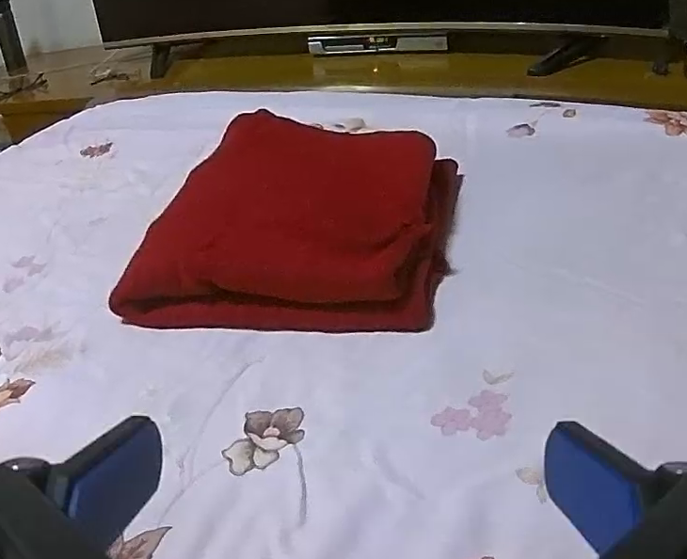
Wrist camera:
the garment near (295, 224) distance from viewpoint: 20.2 in
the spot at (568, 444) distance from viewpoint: 4.5 in
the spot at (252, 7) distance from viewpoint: 48.2 in
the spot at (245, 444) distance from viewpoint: 13.7 in
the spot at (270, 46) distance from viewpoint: 52.1 in
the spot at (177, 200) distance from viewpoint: 21.8 in
